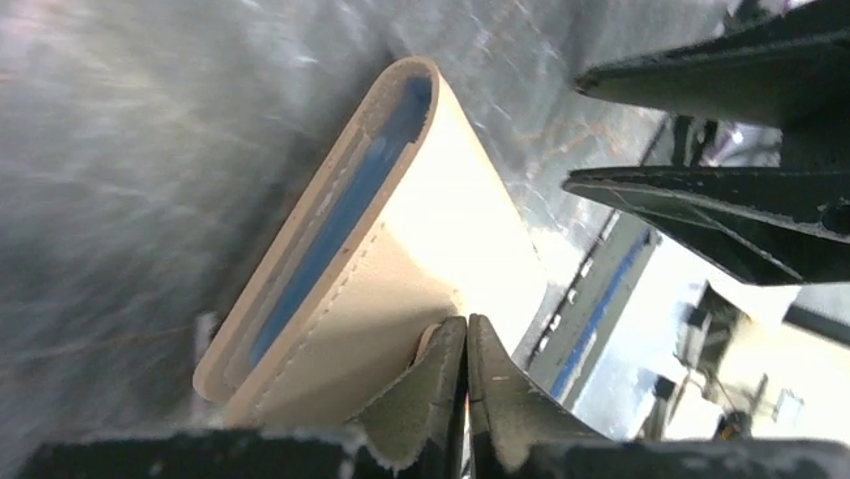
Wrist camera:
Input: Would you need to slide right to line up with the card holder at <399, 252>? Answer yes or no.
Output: No.
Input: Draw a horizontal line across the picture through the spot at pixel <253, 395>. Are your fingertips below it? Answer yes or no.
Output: No.
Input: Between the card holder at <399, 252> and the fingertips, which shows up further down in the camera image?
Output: The fingertips.
